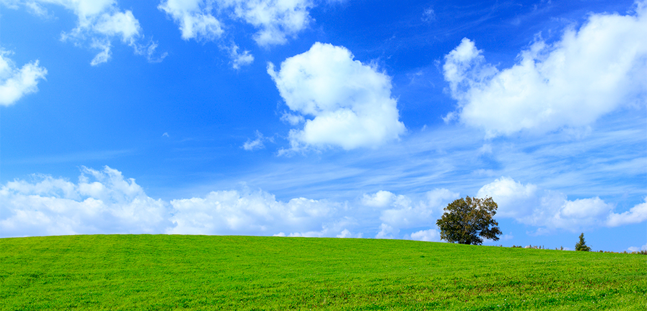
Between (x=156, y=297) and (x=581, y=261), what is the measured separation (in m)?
35.9

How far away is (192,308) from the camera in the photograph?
69.7 ft

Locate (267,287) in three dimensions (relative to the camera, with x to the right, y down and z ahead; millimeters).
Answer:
(-3985, 9374, 24797)

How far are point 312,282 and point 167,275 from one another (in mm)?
15515

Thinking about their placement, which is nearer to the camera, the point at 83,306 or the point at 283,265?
the point at 83,306

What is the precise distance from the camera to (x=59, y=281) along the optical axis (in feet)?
98.9

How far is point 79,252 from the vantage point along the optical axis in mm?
43281

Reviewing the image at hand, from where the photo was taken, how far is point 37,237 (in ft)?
175

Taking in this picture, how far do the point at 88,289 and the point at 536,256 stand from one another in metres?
49.3

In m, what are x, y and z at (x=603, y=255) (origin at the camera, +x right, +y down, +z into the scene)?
(34.90, 12.47, 43.44)

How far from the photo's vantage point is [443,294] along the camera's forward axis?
2097cm

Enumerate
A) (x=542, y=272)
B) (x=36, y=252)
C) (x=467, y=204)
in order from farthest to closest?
1. (x=467, y=204)
2. (x=36, y=252)
3. (x=542, y=272)

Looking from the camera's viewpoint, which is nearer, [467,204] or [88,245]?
[88,245]

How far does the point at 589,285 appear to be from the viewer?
71.8ft

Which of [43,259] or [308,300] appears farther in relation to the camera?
[43,259]

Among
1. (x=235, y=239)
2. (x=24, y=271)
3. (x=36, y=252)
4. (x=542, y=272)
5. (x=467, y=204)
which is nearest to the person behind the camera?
(x=542, y=272)

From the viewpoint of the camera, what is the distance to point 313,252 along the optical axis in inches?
1871

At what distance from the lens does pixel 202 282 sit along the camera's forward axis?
1102 inches

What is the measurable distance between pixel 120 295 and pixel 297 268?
49.5 ft

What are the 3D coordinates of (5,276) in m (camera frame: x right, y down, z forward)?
(-28.62, 10.92, 31.34)

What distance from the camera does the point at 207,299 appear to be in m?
22.8

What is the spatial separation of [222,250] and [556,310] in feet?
130

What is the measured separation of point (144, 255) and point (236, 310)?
28.1m
